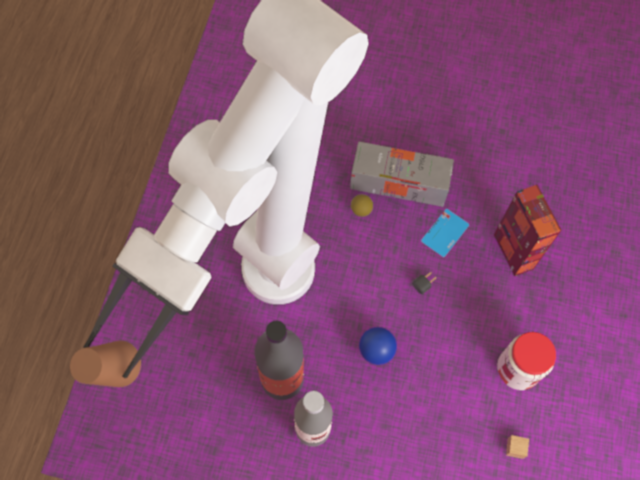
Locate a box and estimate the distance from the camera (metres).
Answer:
(401, 174), 1.540 metres

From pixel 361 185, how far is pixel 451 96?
0.288 metres

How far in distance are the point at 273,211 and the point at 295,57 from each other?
1.175 feet

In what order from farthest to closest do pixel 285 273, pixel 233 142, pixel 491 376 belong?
pixel 491 376 → pixel 285 273 → pixel 233 142

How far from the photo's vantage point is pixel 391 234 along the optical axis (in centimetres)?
157.1

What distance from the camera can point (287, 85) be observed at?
98.7 centimetres

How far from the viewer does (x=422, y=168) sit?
60.86 inches

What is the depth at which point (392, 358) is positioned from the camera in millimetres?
1448

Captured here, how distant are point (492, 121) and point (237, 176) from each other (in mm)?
757

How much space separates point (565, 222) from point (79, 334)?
137.2 cm

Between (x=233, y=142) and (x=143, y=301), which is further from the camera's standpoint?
(x=143, y=301)

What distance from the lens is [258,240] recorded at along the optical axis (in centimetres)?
137.2

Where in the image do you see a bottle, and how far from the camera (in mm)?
(313, 419), 1260 mm

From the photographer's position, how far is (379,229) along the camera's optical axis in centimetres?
157.5

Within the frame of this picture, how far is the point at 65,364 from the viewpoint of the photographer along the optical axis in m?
2.261

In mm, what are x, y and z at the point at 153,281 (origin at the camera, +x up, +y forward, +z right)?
(-57, 1136, -229)

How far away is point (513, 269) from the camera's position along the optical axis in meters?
1.532

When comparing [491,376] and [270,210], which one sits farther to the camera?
[491,376]

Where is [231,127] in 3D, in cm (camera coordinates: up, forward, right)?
(14.3, 105.4, -11.3)
